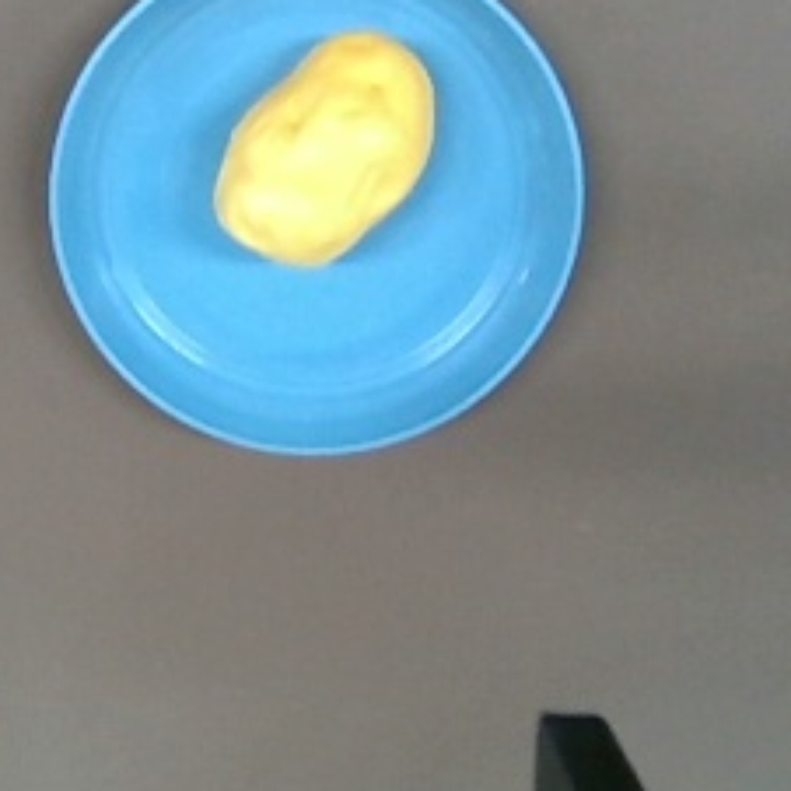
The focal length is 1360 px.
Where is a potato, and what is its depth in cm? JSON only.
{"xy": [330, 145], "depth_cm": 47.5}
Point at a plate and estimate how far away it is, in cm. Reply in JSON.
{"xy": [162, 292], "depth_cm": 53.6}
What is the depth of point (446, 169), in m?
0.52
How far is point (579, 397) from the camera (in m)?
0.55
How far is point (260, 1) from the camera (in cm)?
50.5
